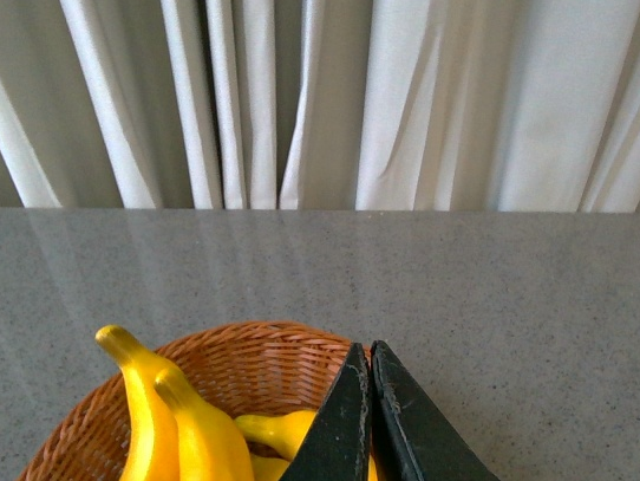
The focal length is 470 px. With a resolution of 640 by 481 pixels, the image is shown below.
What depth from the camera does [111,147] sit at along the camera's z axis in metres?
0.591

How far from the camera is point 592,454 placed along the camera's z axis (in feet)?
1.061

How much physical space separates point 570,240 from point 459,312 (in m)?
0.208

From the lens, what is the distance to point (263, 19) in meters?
0.491

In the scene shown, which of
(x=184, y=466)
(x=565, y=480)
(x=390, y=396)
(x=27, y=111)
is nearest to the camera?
(x=390, y=396)

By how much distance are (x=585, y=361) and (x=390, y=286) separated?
0.189 m

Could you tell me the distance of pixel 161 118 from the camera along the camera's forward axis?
601 millimetres

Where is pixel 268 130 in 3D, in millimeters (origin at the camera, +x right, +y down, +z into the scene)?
(-61, -131, 566)

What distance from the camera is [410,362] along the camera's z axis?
39.9cm

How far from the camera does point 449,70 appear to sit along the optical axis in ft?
1.661

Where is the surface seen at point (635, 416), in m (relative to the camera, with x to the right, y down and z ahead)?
(0.242, 0.135, 0.348)

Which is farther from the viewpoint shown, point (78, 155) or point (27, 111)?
point (78, 155)

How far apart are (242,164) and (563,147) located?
38.9 centimetres

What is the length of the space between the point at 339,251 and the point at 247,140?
180 millimetres

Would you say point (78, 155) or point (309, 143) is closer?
point (309, 143)

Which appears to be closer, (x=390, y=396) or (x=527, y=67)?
(x=390, y=396)

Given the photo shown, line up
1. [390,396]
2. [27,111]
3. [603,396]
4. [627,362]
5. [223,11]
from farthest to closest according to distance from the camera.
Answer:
[27,111] > [223,11] > [627,362] > [603,396] > [390,396]

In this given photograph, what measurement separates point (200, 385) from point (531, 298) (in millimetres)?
330

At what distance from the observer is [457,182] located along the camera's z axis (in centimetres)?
60.1

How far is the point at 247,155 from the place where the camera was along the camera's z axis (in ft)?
1.955

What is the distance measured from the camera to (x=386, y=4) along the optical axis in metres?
0.463

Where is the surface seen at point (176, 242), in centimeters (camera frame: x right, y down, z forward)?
(-17.1, 0.3, 56.5)

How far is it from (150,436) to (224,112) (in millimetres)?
388
